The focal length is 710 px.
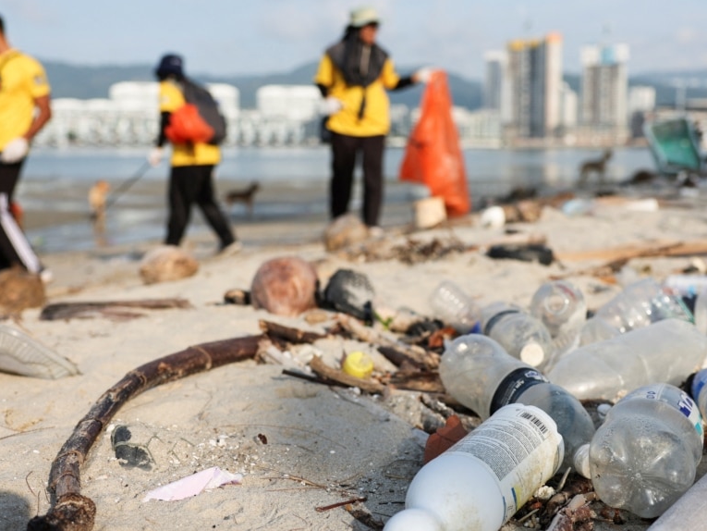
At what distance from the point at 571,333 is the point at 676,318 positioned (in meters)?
0.42

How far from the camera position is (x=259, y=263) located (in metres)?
5.16

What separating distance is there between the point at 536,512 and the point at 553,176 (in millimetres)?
21163

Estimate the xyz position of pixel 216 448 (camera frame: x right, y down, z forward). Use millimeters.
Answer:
(-403, 537, 2078)

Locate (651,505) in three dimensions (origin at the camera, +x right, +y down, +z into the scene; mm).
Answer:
(708, 571, 1702)

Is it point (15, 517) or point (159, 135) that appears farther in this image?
point (159, 135)

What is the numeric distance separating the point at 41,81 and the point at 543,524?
4790mm

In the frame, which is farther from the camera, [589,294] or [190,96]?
[190,96]

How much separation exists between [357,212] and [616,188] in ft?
15.2

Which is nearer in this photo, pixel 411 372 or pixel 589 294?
pixel 411 372

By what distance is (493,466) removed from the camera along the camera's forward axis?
159 cm

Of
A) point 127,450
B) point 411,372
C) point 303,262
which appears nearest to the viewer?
point 127,450

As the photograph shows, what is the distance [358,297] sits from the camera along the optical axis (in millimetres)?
3574

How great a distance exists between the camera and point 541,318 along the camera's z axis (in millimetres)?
3101

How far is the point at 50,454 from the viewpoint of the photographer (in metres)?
1.99

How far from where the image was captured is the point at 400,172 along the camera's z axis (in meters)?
7.34

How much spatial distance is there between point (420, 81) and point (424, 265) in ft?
8.77

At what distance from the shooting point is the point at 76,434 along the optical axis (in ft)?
6.45

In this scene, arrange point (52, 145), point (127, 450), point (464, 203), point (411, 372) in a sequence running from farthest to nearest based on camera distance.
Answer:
1. point (52, 145)
2. point (464, 203)
3. point (411, 372)
4. point (127, 450)

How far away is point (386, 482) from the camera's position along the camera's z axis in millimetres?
1938

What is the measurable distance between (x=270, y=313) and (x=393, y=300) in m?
0.74

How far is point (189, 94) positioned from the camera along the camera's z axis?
5.87 meters

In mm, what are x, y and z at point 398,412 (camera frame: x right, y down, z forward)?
(154, 499, 2418)
